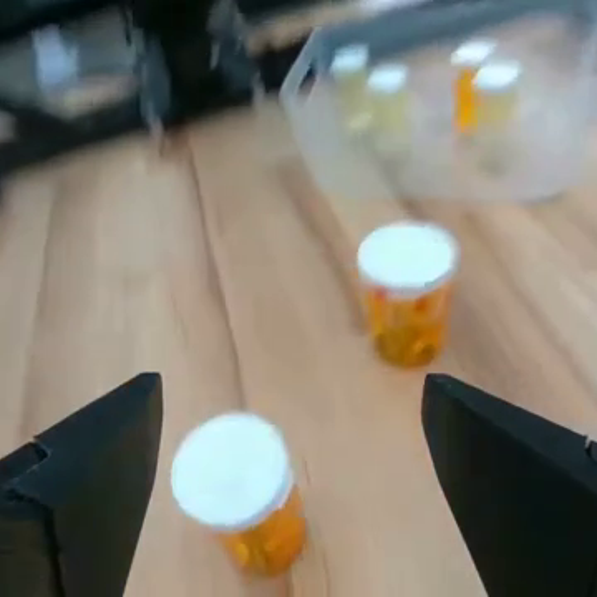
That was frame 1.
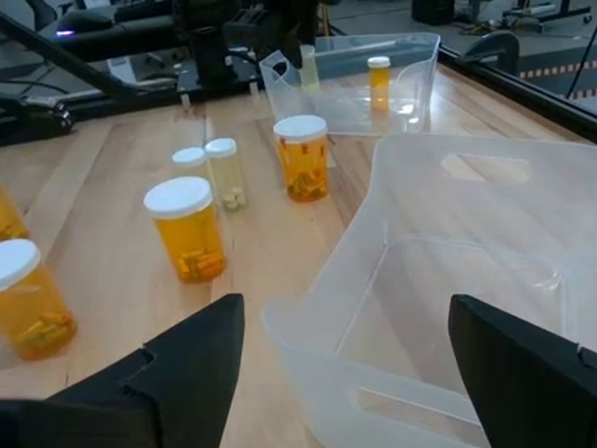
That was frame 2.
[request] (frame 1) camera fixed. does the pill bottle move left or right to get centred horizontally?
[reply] left
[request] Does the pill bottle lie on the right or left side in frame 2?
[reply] left
